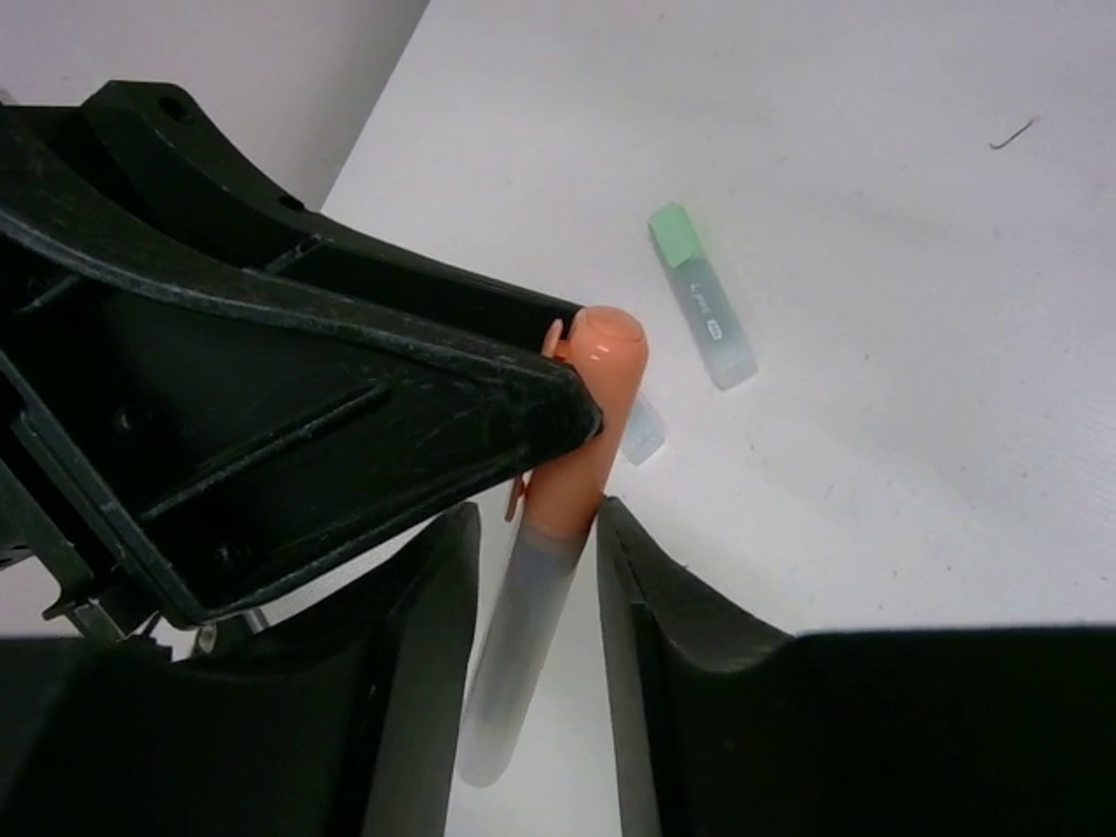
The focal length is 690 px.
(1) Pick the nearer of the mint green marker at pixel (715, 326) and the orange-white marker at pixel (605, 347).
Solution: The orange-white marker.
(2) I need the width of the mint green marker at pixel (715, 326). Measure in inches.
Solution: Roughly 1.0 inches.
